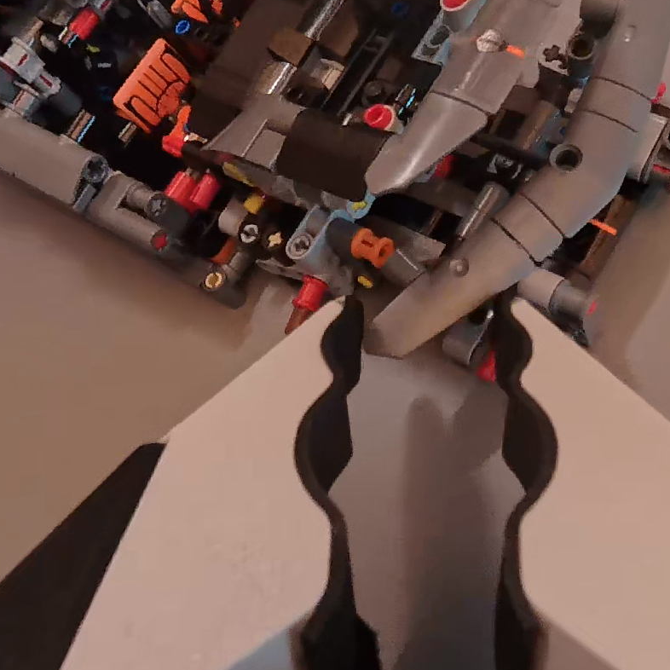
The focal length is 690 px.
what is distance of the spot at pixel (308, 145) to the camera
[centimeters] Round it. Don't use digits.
fifteen centimetres

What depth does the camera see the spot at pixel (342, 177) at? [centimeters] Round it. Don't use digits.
fourteen centimetres

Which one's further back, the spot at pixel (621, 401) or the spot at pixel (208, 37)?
the spot at pixel (208, 37)

